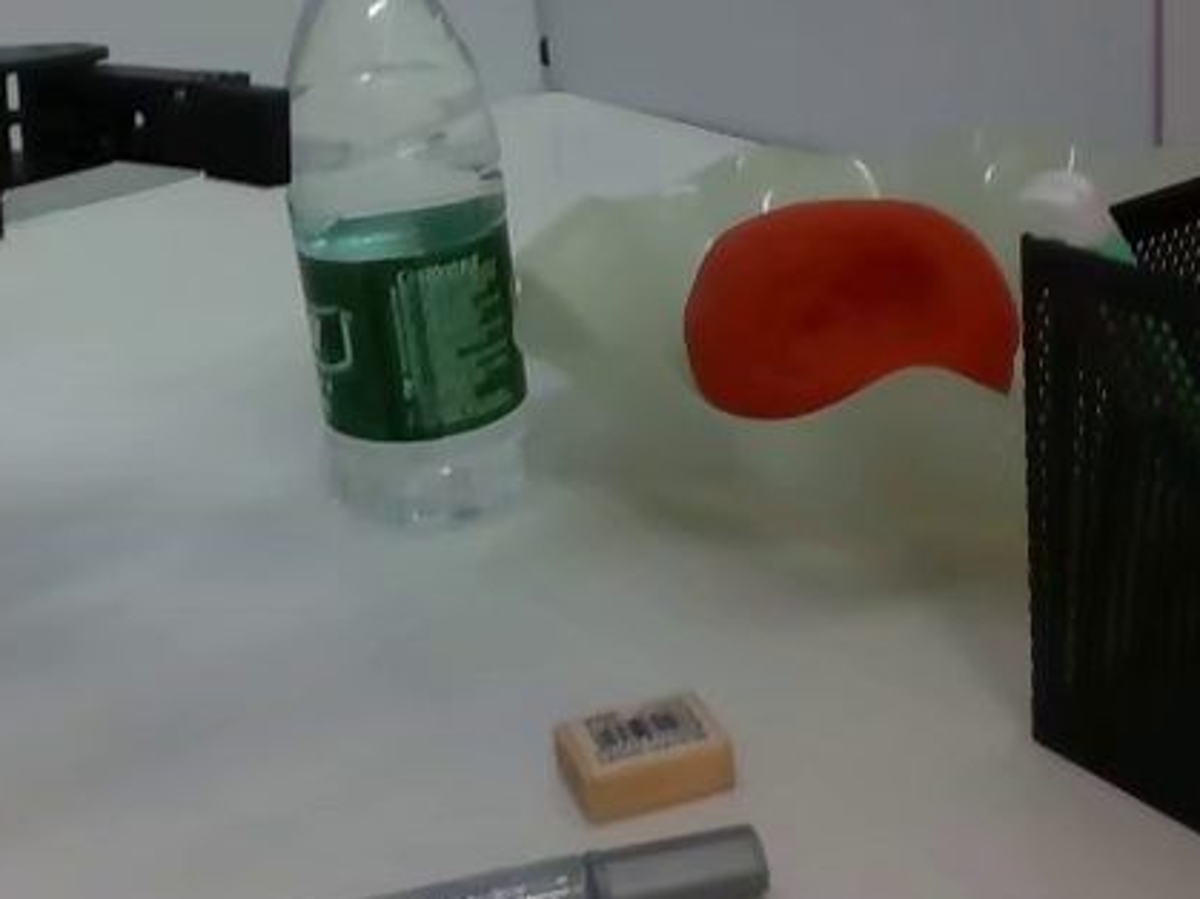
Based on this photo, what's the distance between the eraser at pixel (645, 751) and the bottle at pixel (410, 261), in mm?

It comes to 151mm.

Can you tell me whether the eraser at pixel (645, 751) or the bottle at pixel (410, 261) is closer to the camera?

Going with the eraser.

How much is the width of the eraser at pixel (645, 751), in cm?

About 2cm.

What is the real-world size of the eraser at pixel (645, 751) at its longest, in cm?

Best guess, 3cm.

